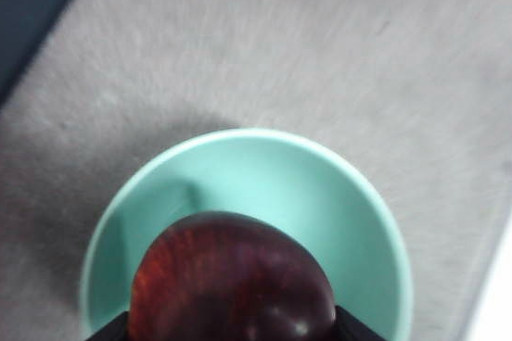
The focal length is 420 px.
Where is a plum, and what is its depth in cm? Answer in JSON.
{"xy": [232, 339], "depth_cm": 9.9}
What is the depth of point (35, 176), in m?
0.198
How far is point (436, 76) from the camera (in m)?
0.241
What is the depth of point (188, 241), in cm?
11.0
